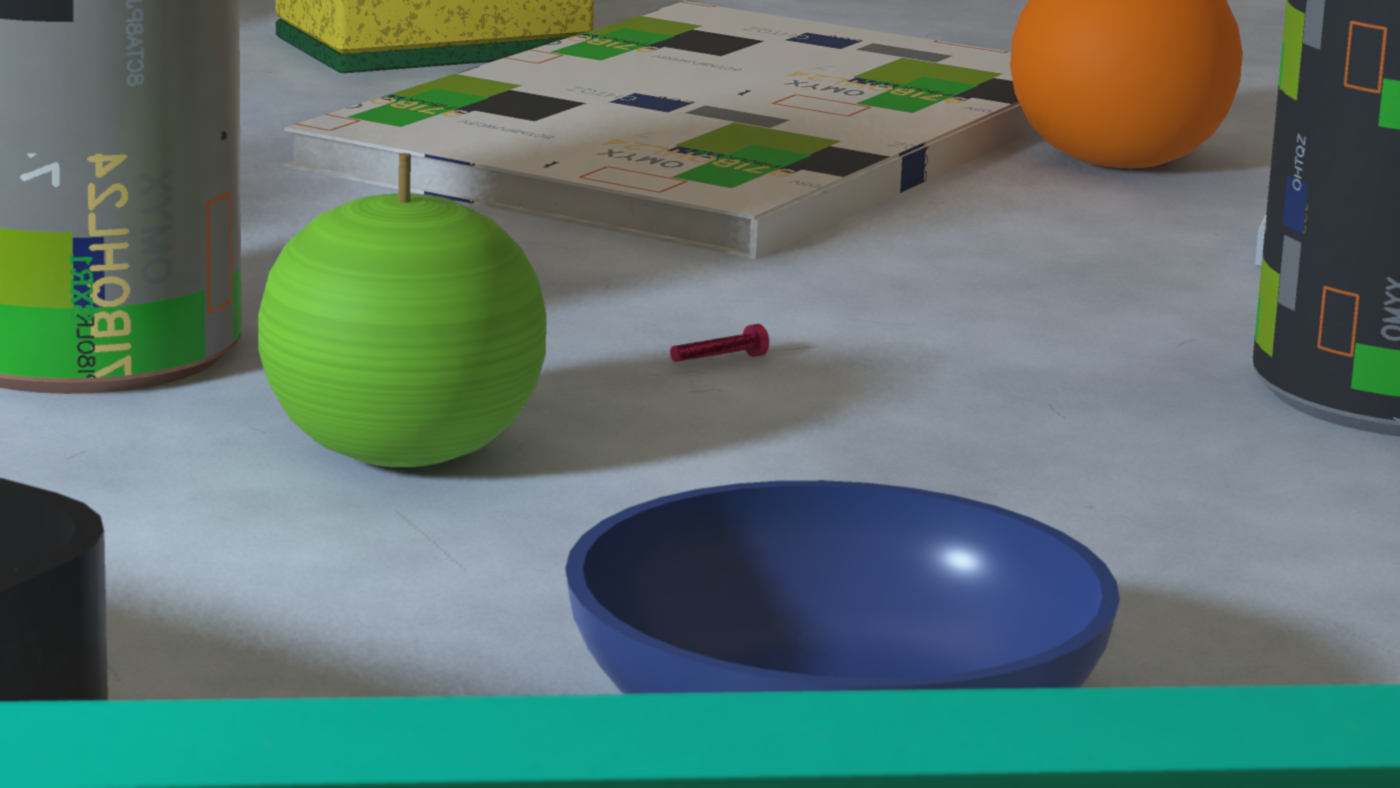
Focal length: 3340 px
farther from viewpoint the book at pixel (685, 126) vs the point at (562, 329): The book at pixel (685, 126)
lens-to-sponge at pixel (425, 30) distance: 106 cm
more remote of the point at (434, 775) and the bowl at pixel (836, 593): The bowl at pixel (836, 593)
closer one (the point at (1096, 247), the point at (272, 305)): The point at (272, 305)
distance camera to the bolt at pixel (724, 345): 78 cm
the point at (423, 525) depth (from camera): 68 cm
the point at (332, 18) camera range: 105 cm
